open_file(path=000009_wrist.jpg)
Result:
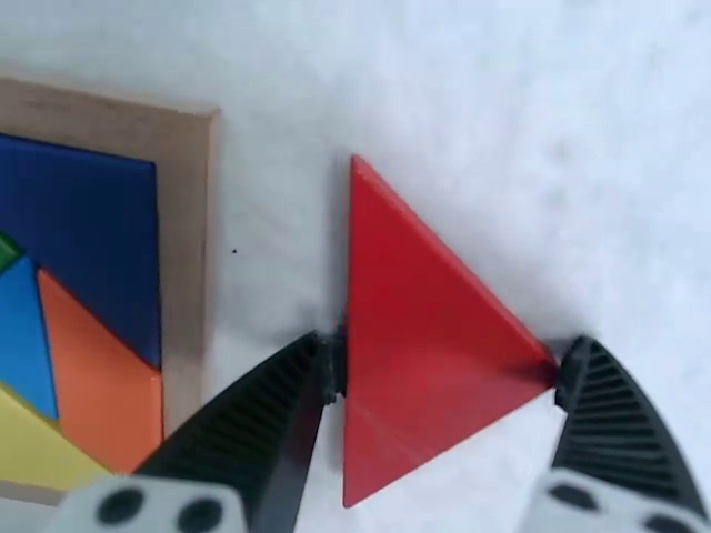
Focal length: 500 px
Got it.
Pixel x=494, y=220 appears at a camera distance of 10.3 cm.
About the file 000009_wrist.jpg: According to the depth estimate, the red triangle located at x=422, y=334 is 11.1 cm from the camera.
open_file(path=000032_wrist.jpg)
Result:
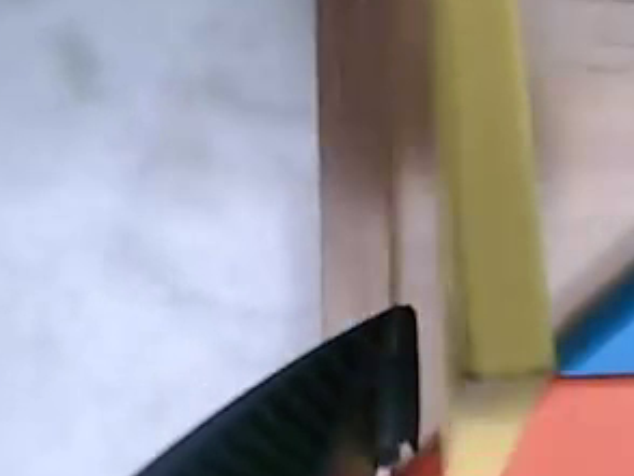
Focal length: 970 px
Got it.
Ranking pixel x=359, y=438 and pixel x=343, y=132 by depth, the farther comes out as pixel x=343, y=132.
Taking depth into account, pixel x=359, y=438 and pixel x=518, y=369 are 2.8 cm apart.
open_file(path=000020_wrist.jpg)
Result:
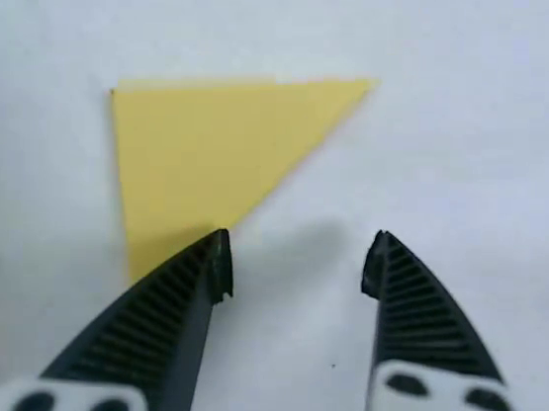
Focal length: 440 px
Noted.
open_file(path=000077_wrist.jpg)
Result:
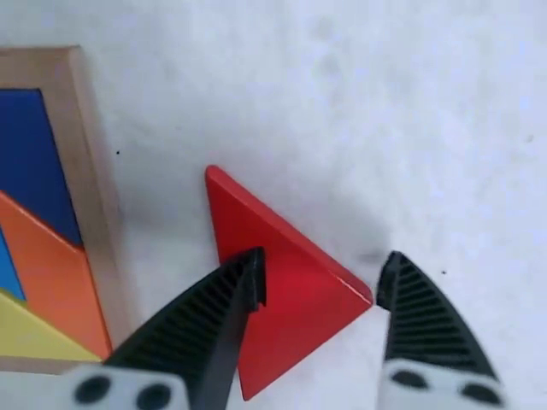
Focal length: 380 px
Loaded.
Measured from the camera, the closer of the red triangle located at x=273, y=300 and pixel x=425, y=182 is pixel x=425, y=182.
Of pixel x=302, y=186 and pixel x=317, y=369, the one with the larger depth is pixel x=317, y=369.
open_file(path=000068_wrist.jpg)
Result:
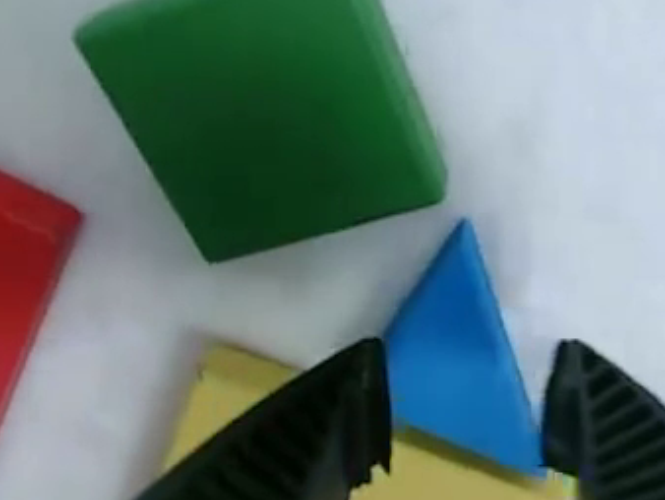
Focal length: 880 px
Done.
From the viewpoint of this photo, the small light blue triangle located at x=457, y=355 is 13.2 cm away.
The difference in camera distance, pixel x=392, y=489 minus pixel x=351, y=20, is 4.5 cm.
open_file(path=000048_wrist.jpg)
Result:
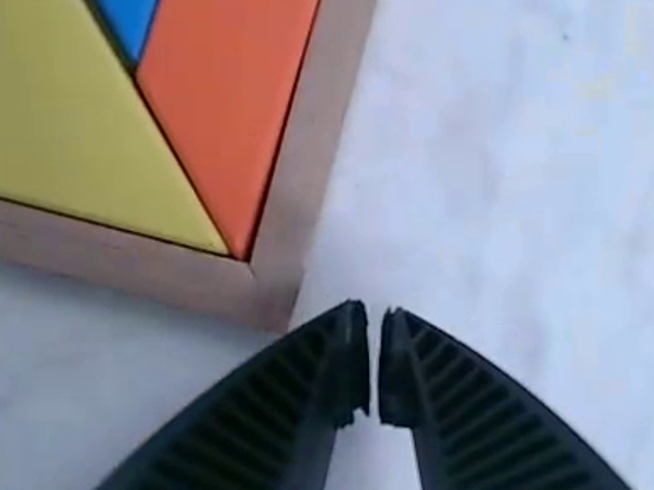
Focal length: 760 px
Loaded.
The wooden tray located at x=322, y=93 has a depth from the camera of 12.7 cm.
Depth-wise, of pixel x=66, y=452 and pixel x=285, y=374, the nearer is pixel x=285, y=374.
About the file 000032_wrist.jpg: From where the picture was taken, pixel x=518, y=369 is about 8.9 cm away.
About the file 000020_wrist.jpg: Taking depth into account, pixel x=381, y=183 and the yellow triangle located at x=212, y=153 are 5.6 cm apart.
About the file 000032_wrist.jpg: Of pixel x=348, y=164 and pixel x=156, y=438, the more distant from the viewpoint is pixel x=156, y=438.
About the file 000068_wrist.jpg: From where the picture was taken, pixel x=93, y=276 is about 14.6 cm away.
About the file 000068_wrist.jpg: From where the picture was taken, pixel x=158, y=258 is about 14.1 cm away.
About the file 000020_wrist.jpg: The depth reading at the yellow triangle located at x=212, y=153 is 14.2 cm.
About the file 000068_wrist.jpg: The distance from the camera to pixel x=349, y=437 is 11.8 cm.
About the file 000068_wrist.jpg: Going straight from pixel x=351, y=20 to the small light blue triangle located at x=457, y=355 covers 5.3 cm.
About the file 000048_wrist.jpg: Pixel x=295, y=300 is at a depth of 12.5 cm.
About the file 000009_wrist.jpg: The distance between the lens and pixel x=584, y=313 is 11.2 cm.
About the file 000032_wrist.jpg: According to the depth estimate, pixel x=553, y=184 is 14.0 cm from the camera.
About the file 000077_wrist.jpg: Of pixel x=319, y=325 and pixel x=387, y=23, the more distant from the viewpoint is pixel x=319, y=325.
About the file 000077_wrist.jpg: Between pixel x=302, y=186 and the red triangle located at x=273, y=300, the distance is 4.5 cm.
